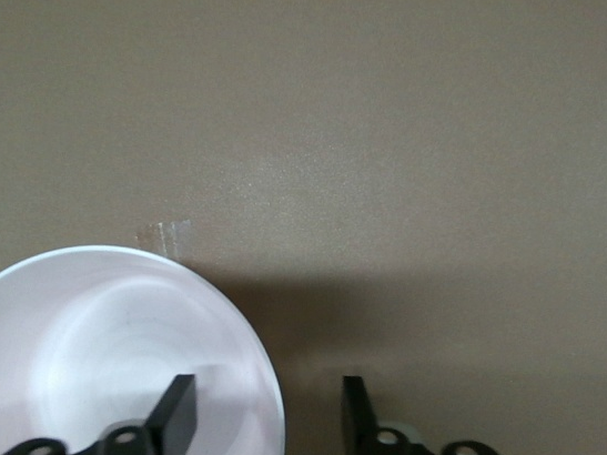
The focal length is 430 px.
[request] What is the distance between the camera and the spot at (x=534, y=440), in centimeters? Roughly is fine.
[reply] Approximately 18 cm.
[request] What's the distance from my viewpoint to the spot at (x=431, y=404), in centimeters? Roughly is fine.
[reply] Approximately 18 cm.
[request] What's the distance from my viewpoint to the spot at (x=329, y=82), in centimeters? Roughly is fine.
[reply] Around 19 cm.
[request] What distance is the spot at (x=206, y=241) from the camera at, in centimeters? Roughly is fine.
[reply] Roughly 18 cm from the viewpoint.
